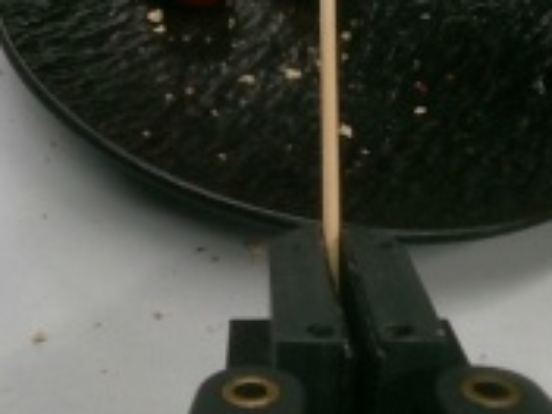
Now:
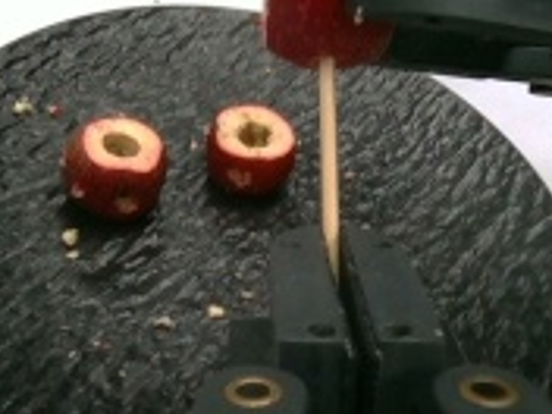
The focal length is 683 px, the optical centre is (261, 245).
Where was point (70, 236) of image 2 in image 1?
[155, 15]
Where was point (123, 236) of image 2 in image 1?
[203, 18]
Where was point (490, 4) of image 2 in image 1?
moved
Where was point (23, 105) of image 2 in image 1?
out of view
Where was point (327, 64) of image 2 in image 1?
out of view
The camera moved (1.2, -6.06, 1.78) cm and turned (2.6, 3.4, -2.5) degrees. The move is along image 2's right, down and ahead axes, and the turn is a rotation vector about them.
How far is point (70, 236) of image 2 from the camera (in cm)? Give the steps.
Same point in image 1: (155, 15)
Lens distortion: small
Without the rotation = (155, 15) rotated by (-2.6, -3.4, 2.5) degrees = (124, 42)
Parallax in y = 42 − 236 = -194 px
Pixels from centre = 42 − 245 = -203 px
Depth = (focal length × move down − pixels from centre × move ahead) / parallax = (683 × (-6.06) − (-203) × 1.78) / (-194) = (-4138.98 − (-361.34)) / (-194) = -3777.64 / (-194) = 19.5 cm
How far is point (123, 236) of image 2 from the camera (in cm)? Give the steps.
Same point in image 1: (203, 18)
Lens distortion: small
Without the rotation = (203, 18) rotated by (-2.6, -3.4, 2.5) degrees = (172, 47)
Parallax in y = 47 − 236 = -189 px
Pixels from centre = 47 − 245 = -198 px
Depth = (focal length × move down − pixels from centre × move ahead) / parallax = (683 × (-6.06) − (-198) × 1.78) / (-189) = (-4138.98 − (-352.44)) / (-189) = -3786.54 / (-189) = 20.0 cm
